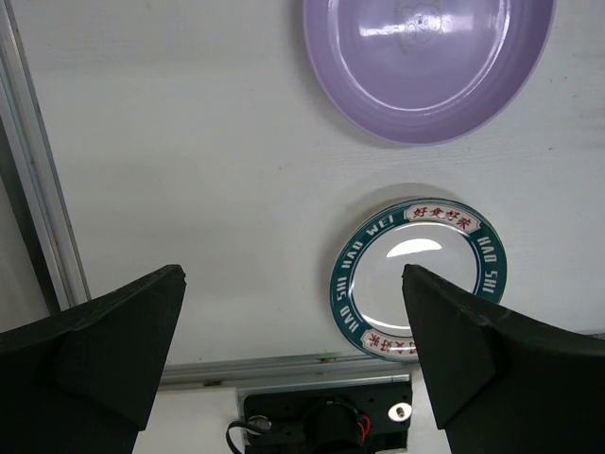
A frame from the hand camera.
Horizontal move in the image needed to bring the lavender plate at pixel x=419, y=71 to the metal strip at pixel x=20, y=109: left.
To sit at the horizontal centre of the frame, the matching teal-rimmed plate at pixel x=438, y=234 should move left.
Vertical direction of the matching teal-rimmed plate at pixel x=438, y=234 from the lavender plate at pixel x=419, y=71 in the frame: down
